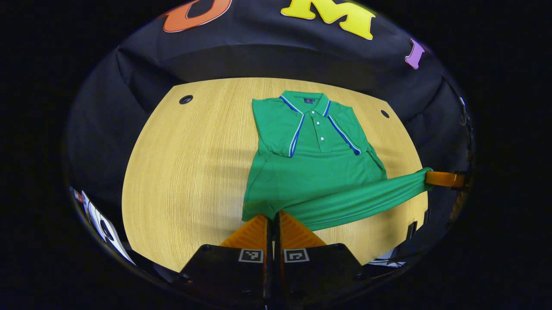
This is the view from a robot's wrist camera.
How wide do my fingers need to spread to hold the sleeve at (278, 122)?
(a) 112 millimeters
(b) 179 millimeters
(a)
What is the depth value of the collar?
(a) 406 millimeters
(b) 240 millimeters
(a)
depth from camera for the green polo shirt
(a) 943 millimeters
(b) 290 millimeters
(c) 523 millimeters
(b)
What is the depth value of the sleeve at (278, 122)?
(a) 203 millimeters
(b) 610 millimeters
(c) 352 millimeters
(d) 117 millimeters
(c)
